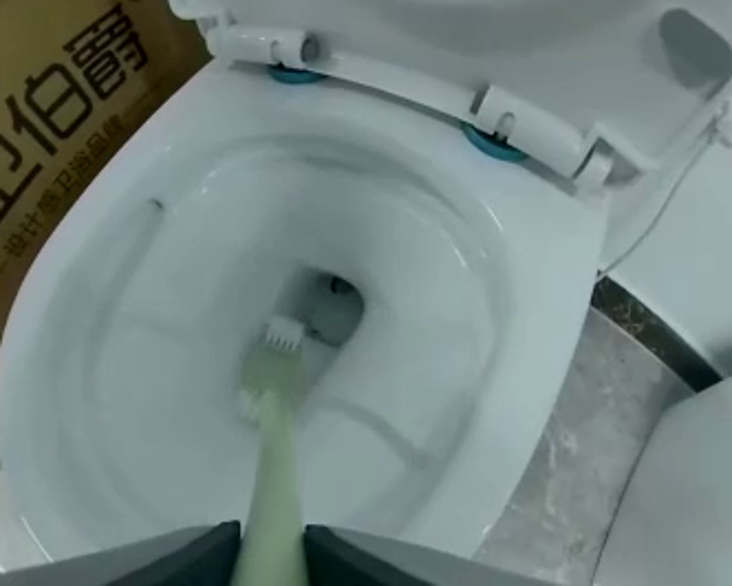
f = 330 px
Input: Which is nearer to us in this shot, point (362, 428) or point (166, 543)?
Output: point (166, 543)
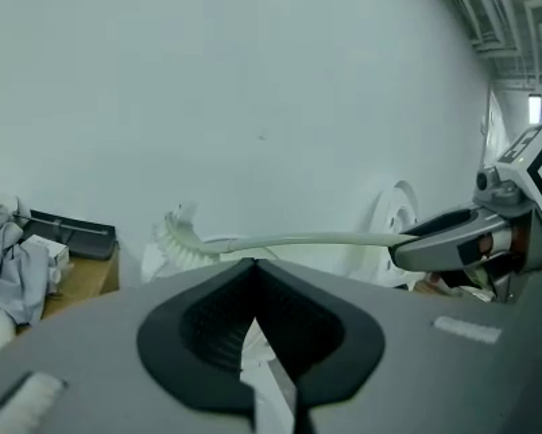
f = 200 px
Input: Which is nearer to us in this shot, point (128, 247) or point (242, 64)?
Output: point (242, 64)
